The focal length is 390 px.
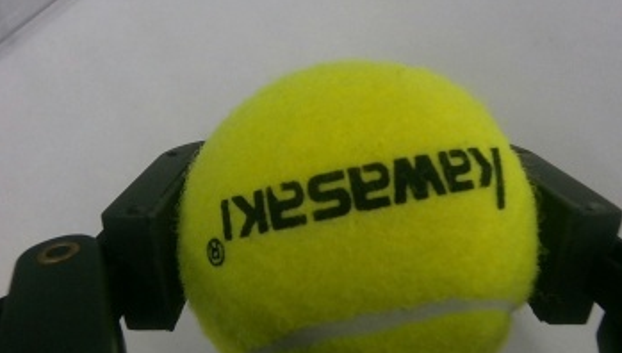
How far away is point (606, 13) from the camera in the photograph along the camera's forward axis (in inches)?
5.24

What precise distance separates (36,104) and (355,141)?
170mm

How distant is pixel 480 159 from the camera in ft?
0.202

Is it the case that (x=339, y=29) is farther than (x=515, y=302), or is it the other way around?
(x=339, y=29)

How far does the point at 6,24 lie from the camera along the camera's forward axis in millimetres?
180

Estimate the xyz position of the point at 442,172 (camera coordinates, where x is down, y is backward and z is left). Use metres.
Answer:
(-0.001, -0.060, -0.020)

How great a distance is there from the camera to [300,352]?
0.061 metres

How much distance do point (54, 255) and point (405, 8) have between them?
0.451 ft

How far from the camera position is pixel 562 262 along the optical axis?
73mm

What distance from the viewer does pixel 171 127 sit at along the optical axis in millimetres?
156

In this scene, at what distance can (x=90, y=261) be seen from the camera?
6.6 cm

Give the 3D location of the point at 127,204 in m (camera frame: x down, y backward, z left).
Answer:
(0.005, -0.074, 0.035)

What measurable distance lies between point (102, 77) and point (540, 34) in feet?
0.572

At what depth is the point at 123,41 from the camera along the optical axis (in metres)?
0.167

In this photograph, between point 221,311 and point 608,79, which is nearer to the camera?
point 221,311

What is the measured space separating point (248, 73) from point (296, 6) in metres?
0.034

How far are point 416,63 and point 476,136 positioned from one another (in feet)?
0.287

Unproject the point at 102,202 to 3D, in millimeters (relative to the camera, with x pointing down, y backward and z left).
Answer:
(10, -156, 84)

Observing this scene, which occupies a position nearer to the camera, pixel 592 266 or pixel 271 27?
pixel 592 266

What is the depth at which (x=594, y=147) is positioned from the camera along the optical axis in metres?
0.127

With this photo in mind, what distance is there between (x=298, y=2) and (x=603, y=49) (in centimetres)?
11.2
